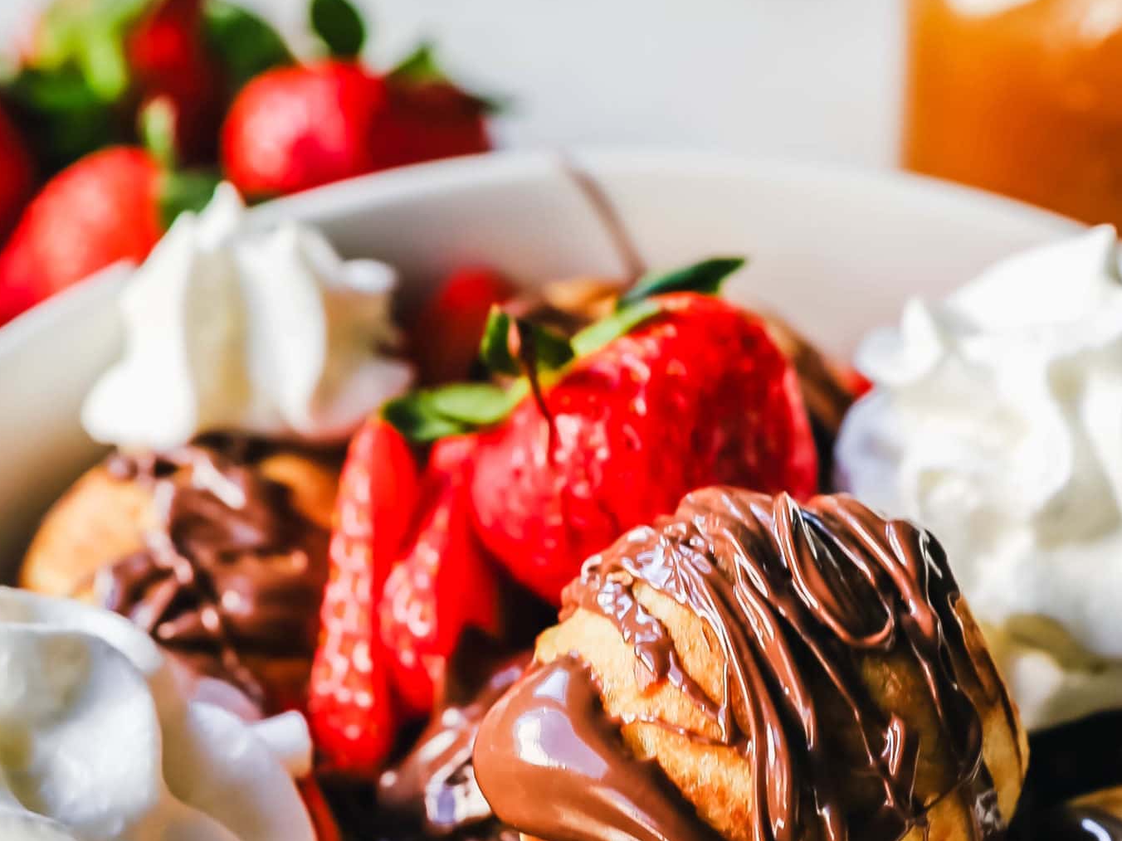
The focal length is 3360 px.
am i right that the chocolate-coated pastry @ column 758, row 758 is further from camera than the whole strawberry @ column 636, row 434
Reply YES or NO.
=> NO
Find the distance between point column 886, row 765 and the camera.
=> about 26.8 cm
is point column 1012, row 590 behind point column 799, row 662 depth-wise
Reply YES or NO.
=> YES
